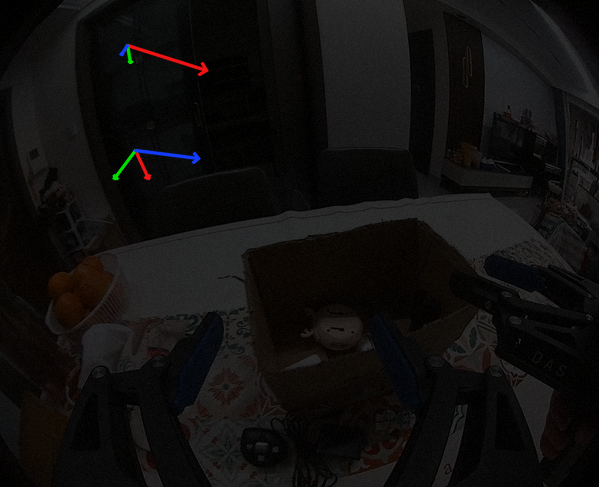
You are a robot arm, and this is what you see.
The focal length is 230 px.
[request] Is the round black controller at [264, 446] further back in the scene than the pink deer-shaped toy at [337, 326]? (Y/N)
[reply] N
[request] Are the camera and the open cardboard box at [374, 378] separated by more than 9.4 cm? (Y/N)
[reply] Y
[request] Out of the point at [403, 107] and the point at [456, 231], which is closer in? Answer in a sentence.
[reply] Looking at the point at [403, 107] and the point at [456, 231], the camera sits closer to the point at [456, 231].
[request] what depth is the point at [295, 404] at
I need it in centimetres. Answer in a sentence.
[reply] Relative to the camera, the point at [295, 404] sits at a depth of 22.4 cm.
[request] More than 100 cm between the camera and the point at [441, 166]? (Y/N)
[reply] Y
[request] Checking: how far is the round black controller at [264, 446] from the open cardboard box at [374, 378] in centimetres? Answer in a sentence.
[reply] A string stretched from the round black controller at [264, 446] to the open cardboard box at [374, 378] would measure 14.7 cm.
